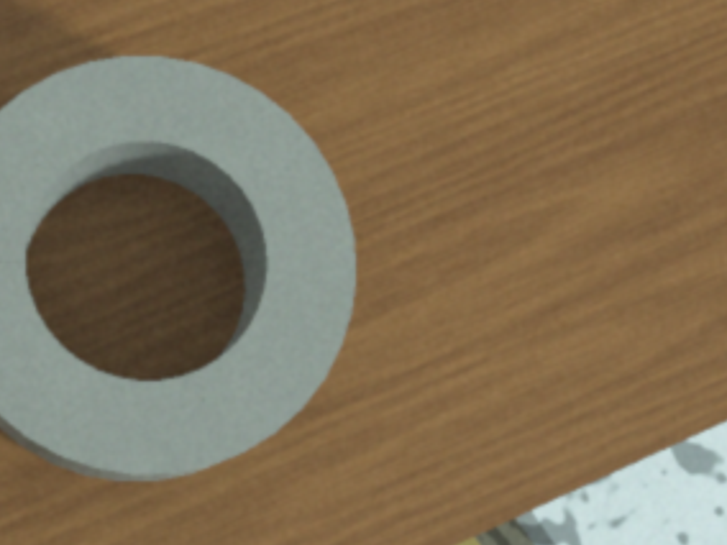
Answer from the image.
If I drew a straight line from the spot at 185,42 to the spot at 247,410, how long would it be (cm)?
5.9
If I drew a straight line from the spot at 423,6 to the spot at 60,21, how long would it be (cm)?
5.5
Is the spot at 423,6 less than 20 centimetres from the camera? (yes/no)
No.
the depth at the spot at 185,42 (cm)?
24.2
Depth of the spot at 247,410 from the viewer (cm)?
21.6
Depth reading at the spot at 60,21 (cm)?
23.9
